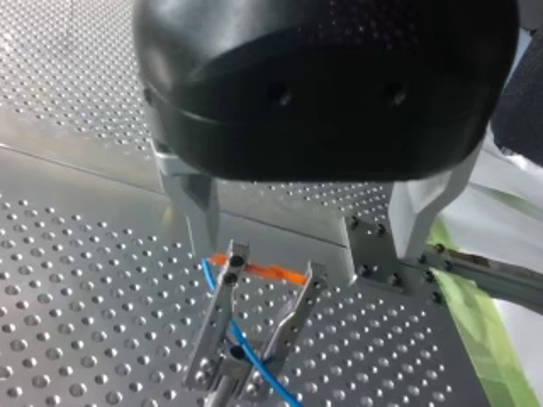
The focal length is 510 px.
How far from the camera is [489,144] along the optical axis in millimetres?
1040

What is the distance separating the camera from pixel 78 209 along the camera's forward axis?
0.411 metres

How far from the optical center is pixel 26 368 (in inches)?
11.15

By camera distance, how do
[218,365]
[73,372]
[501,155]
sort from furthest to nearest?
[501,155] → [73,372] → [218,365]

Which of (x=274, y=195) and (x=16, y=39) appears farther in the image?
(x=16, y=39)

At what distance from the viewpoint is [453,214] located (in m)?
0.644

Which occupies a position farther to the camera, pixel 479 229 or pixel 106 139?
pixel 479 229

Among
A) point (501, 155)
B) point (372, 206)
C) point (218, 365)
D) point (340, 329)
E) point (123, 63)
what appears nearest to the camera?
point (218, 365)

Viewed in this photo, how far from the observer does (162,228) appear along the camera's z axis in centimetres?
42.7

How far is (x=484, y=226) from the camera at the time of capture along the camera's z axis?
25.51 inches

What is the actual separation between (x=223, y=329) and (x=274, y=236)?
0.300m

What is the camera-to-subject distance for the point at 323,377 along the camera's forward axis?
1.154ft

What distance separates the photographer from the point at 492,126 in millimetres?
1071

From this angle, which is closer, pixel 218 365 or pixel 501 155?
pixel 218 365

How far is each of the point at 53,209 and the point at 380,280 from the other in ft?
0.930

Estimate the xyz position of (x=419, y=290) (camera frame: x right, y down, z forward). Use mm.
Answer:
(138, 81, 478)

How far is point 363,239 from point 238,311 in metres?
0.187

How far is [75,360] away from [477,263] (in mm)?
430

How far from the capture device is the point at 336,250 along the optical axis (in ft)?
1.602

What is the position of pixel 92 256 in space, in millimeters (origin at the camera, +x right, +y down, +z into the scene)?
(-130, 39, 372)

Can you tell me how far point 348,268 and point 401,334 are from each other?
0.079m

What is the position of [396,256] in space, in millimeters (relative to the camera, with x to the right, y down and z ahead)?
(124, 53, 511)

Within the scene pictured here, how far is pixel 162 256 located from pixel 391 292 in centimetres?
20.5
